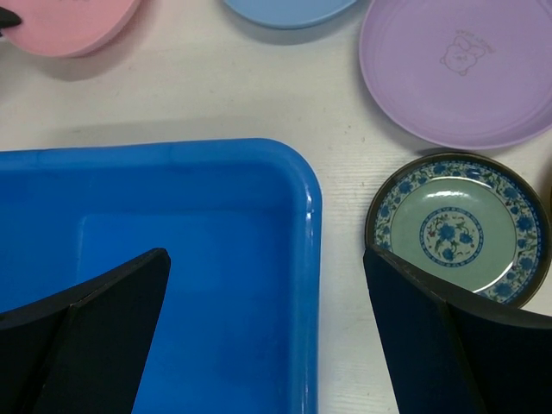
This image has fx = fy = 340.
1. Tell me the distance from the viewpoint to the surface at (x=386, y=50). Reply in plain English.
Looks like 337 millimetres.
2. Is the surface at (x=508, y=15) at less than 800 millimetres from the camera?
yep
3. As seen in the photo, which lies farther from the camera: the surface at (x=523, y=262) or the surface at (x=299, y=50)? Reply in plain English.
Probably the surface at (x=299, y=50).
